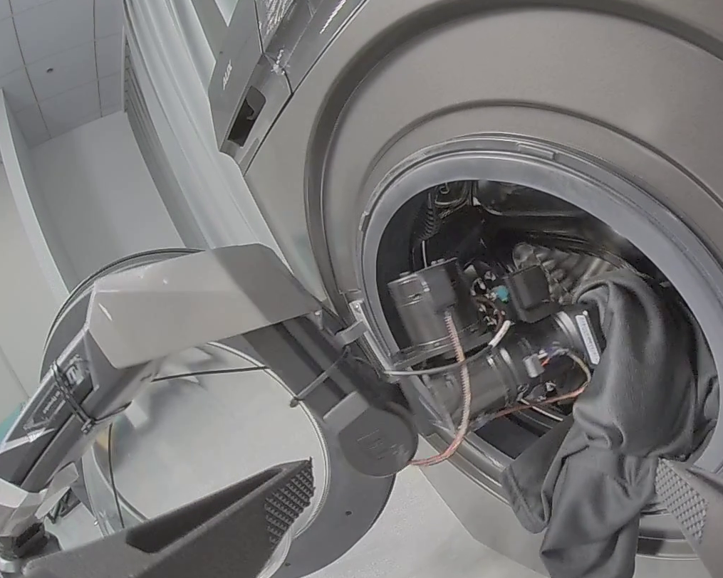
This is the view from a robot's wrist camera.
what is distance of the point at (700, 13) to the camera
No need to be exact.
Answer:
roughly 7 cm
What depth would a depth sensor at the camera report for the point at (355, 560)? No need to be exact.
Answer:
roughly 74 cm
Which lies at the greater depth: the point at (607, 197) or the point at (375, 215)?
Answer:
the point at (375, 215)
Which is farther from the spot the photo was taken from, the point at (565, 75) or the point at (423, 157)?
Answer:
the point at (423, 157)
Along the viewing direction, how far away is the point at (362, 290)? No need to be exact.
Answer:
roughly 37 cm
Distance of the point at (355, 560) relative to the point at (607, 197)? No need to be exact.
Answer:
roughly 90 cm
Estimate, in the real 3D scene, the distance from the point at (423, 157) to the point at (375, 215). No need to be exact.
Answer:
roughly 8 cm
